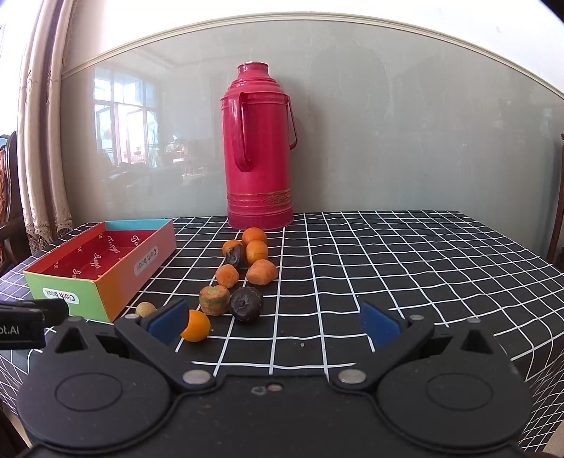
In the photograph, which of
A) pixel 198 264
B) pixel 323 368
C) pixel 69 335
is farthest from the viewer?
pixel 198 264

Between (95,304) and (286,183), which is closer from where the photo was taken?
(95,304)

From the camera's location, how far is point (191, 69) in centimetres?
58.0

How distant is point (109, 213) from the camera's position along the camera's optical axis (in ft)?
2.272

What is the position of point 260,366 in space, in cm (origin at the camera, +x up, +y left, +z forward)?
(-11.6, 1.8, 20.1)

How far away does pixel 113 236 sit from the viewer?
0.455 meters

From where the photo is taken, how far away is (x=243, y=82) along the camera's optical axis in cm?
47.1

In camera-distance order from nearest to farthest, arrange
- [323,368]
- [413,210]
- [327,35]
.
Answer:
1. [323,368]
2. [327,35]
3. [413,210]

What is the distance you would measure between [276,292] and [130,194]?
594 mm

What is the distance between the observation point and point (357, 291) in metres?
0.310

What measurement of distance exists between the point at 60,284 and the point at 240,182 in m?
0.385

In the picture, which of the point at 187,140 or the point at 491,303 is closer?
the point at 491,303

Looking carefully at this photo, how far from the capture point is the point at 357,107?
603 millimetres

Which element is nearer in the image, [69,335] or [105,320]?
[69,335]

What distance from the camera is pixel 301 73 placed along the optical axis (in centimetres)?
58.2

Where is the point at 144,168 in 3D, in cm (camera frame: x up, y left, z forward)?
(17.4, 38.4, 65.7)

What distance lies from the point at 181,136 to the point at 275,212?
0.341 metres

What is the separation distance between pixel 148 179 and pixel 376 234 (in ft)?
1.990

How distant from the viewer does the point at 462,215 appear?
609mm

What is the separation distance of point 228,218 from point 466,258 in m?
0.491

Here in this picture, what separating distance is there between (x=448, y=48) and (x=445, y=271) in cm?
68.4

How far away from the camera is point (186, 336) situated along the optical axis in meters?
0.222

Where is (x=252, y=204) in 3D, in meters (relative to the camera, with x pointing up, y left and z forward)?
(0.050, 0.059, 0.532)
